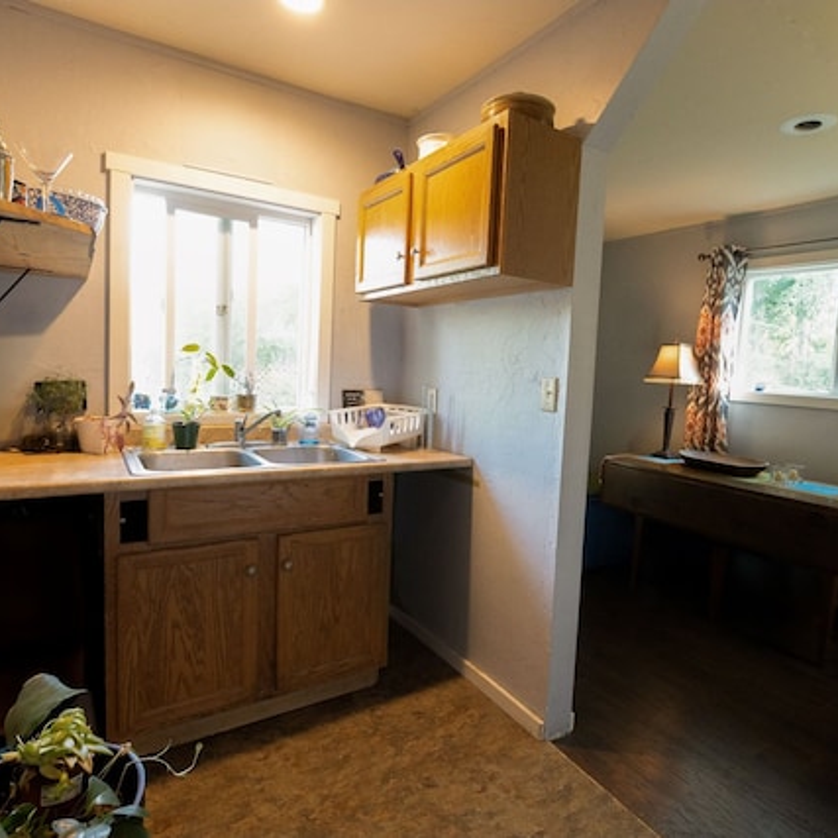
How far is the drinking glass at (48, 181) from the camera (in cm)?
200.0
